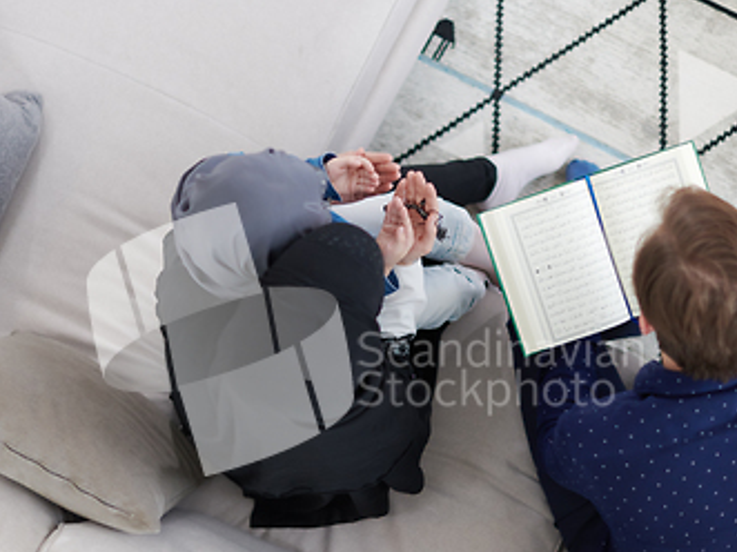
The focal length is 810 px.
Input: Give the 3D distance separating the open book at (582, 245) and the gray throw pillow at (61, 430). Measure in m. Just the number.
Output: 0.80
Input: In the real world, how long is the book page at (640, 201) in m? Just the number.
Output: 0.23
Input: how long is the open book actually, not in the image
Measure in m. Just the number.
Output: 0.38
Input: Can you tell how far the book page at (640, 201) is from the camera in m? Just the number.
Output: 1.24
